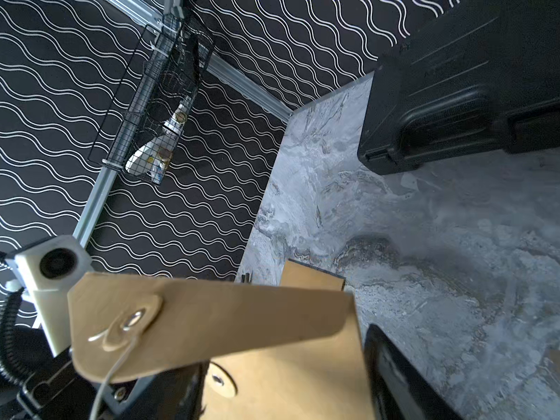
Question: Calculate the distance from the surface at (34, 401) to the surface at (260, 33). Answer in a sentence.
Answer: The distance separating the surface at (34, 401) and the surface at (260, 33) is roughly 66.3 cm.

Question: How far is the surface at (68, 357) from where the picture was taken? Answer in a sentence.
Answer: In this image, the depth of the surface at (68, 357) is roughly 17.9 cm.

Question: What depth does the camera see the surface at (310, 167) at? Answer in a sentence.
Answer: The depth of the surface at (310, 167) is 57.3 cm.

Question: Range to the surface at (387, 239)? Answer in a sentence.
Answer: From the viewpoint of this photo, the surface at (387, 239) is 33.9 cm away.

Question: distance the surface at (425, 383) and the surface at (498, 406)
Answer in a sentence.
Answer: The distance of the surface at (425, 383) from the surface at (498, 406) is about 23.3 cm.

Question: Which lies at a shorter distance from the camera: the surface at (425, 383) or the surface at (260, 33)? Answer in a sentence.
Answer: Between the surface at (425, 383) and the surface at (260, 33), the lens is nearest to the surface at (425, 383).

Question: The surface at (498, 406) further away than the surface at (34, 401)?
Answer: yes

